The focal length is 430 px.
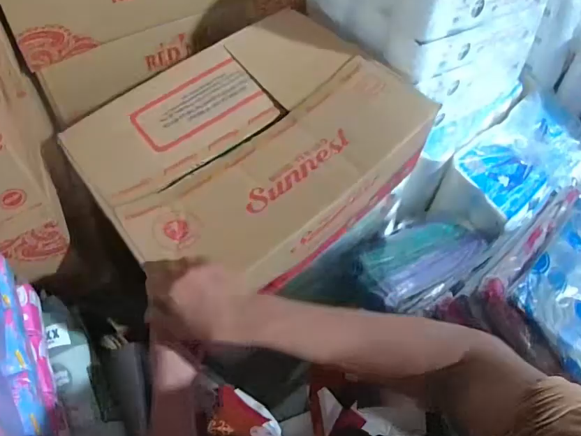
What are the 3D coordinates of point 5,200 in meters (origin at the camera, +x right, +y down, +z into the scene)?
(-0.360, -0.016, 0.459)

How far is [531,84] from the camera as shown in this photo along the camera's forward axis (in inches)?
39.42

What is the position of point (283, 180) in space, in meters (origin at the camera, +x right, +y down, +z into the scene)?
(-0.009, -0.048, 0.563)

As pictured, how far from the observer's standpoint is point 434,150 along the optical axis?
2.842 ft

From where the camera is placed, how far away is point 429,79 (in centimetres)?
70.1

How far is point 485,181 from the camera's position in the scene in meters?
0.816

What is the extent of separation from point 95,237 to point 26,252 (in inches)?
9.72

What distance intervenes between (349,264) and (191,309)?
48.1cm

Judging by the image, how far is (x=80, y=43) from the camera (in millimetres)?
660

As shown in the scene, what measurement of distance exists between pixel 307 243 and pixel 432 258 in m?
0.374

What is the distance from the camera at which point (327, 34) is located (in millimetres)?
696

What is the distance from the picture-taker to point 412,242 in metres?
0.845

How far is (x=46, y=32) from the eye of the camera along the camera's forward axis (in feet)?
1.952

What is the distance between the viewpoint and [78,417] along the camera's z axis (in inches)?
18.48

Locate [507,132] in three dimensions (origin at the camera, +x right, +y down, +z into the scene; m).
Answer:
(0.503, -0.177, 0.876)
